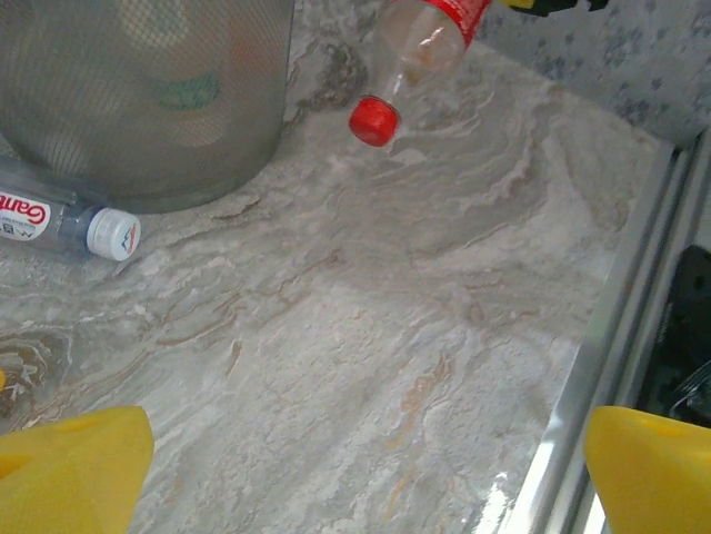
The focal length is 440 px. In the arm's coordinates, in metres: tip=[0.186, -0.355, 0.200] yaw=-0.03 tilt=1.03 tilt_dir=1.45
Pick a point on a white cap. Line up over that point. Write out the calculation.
White cap: pixel (112, 234)
Going straight down, the gripper lands at: (317, 505)
Offset right in the picture: about -0.139 m
Offset up in the picture: about 0.142 m
Picture right, in the arm's axes = (cos(yaw), sin(yaw)) = (cos(-0.03), sin(-0.03)) = (1.000, -0.030)
Picture up, in the arm's axes = (-sin(yaw), cos(yaw)) = (0.030, 1.000)
Move = offset right * picture right + offset up * picture up = -0.139 * (1.000, -0.030) + 0.142 * (0.030, 1.000) = (-0.135, 0.146) m
New position = tip + move = (0.186, -0.355) + (-0.135, 0.146) = (0.051, -0.209) m
Distance to move = sqrt((-0.135)^2 + 0.146^2) = 0.199 m
Lined up to begin with (within 0.02 m)? 0.199 >= 0.02, so no
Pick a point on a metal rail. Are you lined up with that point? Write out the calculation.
Metal rail: pixel (623, 333)
Going straight down, the gripper lands at: (317, 505)
Offset right in the picture: about 0.236 m
Offset up in the picture: about 0.126 m
Picture right, in the arm's axes = (cos(yaw), sin(yaw)) = (cos(-0.03), sin(-0.03)) = (1.000, -0.030)
Picture up, in the arm's axes = (-sin(yaw), cos(yaw)) = (0.030, 1.000)
Move = offset right * picture right + offset up * picture up = 0.236 * (1.000, -0.030) + 0.126 * (0.030, 1.000) = (0.240, 0.119) m
New position = tip + move = (0.186, -0.355) + (0.240, 0.119) = (0.426, -0.236) m
Distance to move = sqrt(0.240^2 + 0.119^2) = 0.268 m
Lined up (within 0.02 m)? 0.268 >= 0.02, so no
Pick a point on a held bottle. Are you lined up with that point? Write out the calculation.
Held bottle: pixel (422, 39)
Going straight down, the gripper lands at: (317, 505)
Offset right in the picture: about 0.031 m
Offset up in the picture: about 0.197 m
Picture right, in the arm's axes = (cos(yaw), sin(yaw)) = (cos(-0.03), sin(-0.03)) = (1.000, -0.030)
Picture up, in the arm's axes = (-sin(yaw), cos(yaw)) = (0.030, 1.000)
Move = offset right * picture right + offset up * picture up = 0.031 * (1.000, -0.030) + 0.197 * (0.030, 1.000) = (0.037, 0.196) m
New position = tip + move = (0.186, -0.355) + (0.037, 0.196) = (0.223, -0.159) m
Distance to move = sqrt(0.037^2 + 0.196^2) = 0.199 m
Lined up (within 0.02 m)? 0.199 >= 0.02, so no
